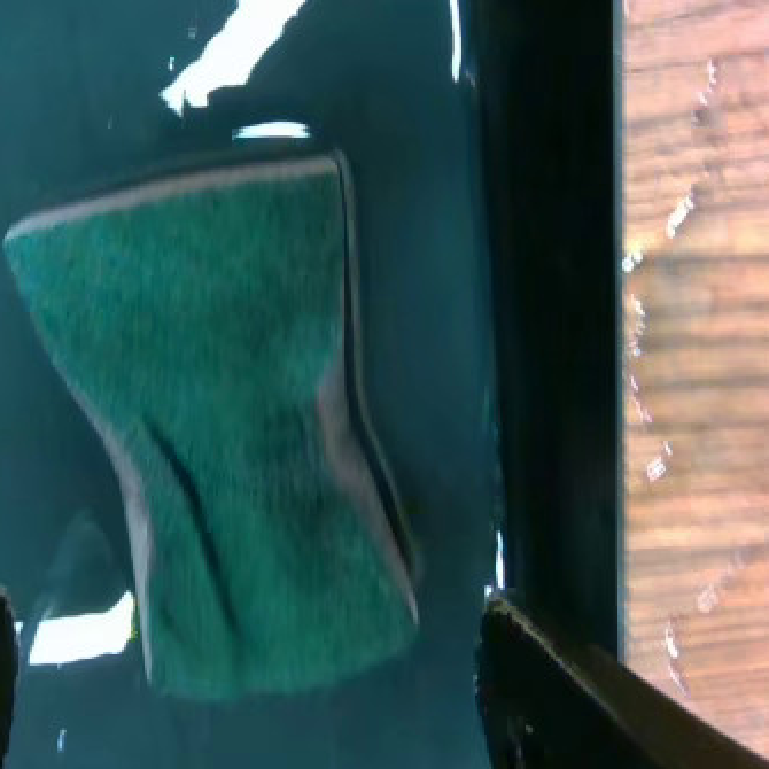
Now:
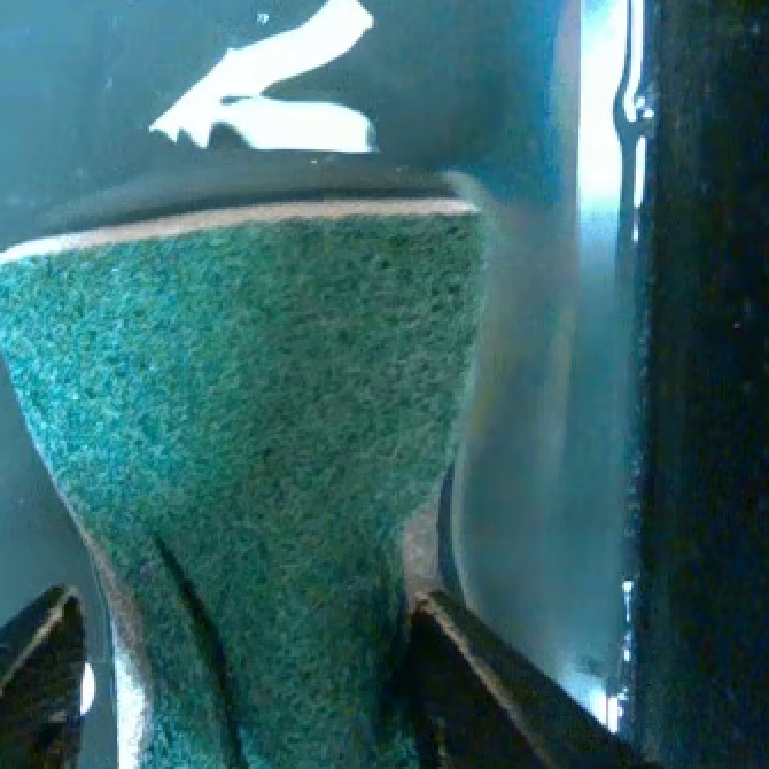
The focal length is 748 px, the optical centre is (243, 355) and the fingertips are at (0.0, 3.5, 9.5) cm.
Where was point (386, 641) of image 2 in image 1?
[305, 464]
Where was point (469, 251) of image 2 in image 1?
[327, 201]
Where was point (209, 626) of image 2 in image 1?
[183, 470]
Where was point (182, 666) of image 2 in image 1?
[169, 501]
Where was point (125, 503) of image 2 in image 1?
[117, 394]
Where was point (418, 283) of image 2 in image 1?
[295, 225]
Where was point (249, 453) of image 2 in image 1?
[194, 350]
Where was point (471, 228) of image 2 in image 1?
[328, 184]
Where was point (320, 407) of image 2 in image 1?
[238, 314]
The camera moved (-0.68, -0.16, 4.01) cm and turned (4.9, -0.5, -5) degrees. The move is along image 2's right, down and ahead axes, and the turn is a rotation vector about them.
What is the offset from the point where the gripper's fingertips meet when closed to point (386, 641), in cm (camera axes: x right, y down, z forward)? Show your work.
In image 1: (305, 464)
Lens distortion: small
With the camera's turn undone = (305, 464) rotated by (-4.9, 0.5, 5) degrees = (300, 536)
Parallax in y = 536 - 641 = -105 px
Pixels from centre = 536 - 355 = 181 px
Depth = (focal length × move down - pixels from centre × move ahead) / parallax = (748 × (-0.16) - 181 × 4.01) / (-105) = (-119.68 - 725.81) / (-105) = -845.49 / (-105) = 8.1 cm
Right of the camera = (x - centre x) × depth / focal length = (386 - 243) × 8.1 / 748 = 1.5 cm
Down from the camera = (y - centre y) × depth / focal length = (641 - 355) × 8.1 / 748 = 3.1 cm
Offset = (right, down, depth) - fingertips = (1.5, 3.1, 8.1) - (0.0, 3.5, 9.5) = (1.5, -0.4, -1.4) cm
Between the fingers? yes
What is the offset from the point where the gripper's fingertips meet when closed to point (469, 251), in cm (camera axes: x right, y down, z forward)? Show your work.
In image 1: (327, 201)
Lens distortion: small
With the camera's turn undone = (327, 201) rotated by (-4.9, 0.5, 5) degrees = (343, 275)
Parallax in x = 343 - 469 = -126 px
Pixels from centre = 343 - 243 = 100 px
Depth = (focal length × move right - pixels from centre × move ahead) / parallax = (748 × (-0.68) - 100 × 4.01) / (-126) = (-508.64 - 401) / (-126) = -909.64 / (-126) = 7.2 cm
Right of the camera = (x - centre x) × depth / focal length = (469 - 243) × 7.2 / 748 = 2.2 cm
Down from the camera = (y - centre y) × depth / focal length = (251 - 355) × 7.2 / 748 = -1.0 cm
Offset = (right, down, depth) - fingertips = (2.2, -1.0, 7.2) - (0.0, 3.5, 9.5) = (2.2, -4.5, -2.3) cm
Between the fingers? no
